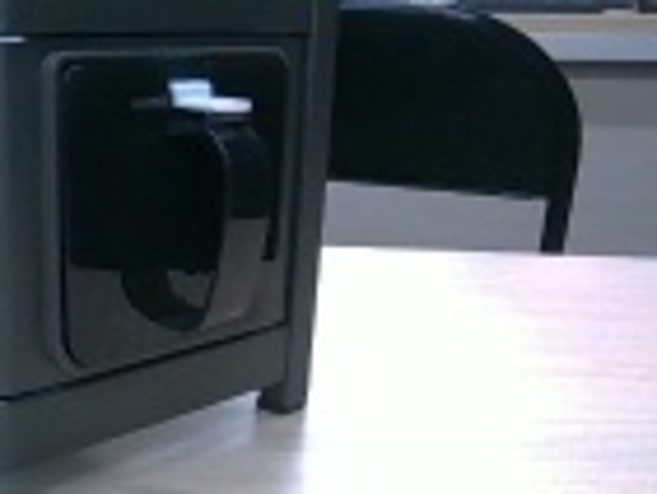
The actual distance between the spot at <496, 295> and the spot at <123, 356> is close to 30 cm.
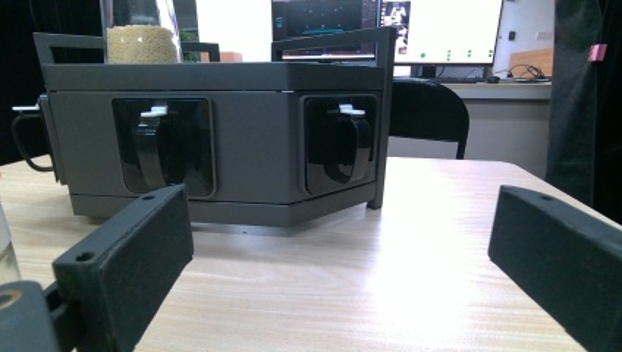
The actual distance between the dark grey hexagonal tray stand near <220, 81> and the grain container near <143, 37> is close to 9 cm.
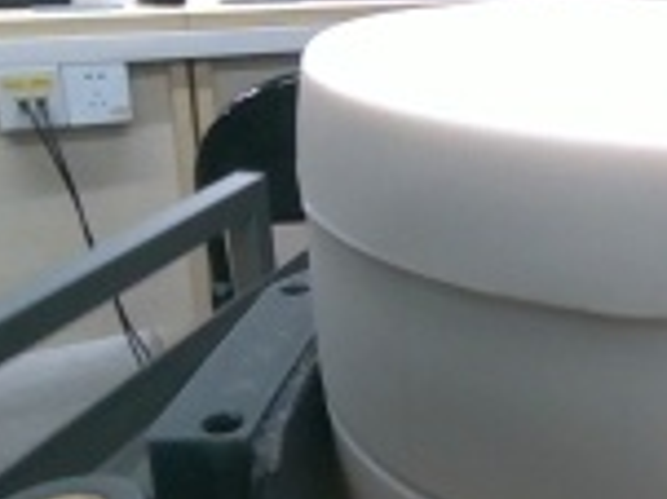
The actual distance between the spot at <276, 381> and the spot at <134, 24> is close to 152 cm.
